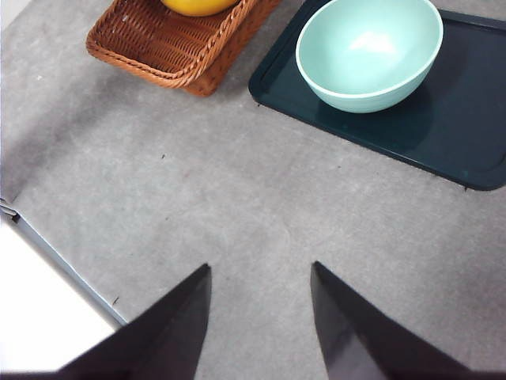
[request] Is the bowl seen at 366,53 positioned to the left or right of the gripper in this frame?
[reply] right
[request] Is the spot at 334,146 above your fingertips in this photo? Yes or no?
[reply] yes
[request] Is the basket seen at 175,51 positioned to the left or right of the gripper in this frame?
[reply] left
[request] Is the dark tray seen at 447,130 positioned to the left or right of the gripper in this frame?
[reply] right
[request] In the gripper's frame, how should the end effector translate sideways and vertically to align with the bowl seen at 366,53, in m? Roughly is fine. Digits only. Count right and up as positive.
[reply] (0.11, 0.07)
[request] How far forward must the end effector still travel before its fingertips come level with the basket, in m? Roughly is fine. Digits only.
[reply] 0.38
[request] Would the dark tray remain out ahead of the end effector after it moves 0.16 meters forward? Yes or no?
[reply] yes
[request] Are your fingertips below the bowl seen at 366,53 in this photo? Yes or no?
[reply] yes
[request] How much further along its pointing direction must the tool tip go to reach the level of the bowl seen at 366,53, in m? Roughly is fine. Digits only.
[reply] 0.28
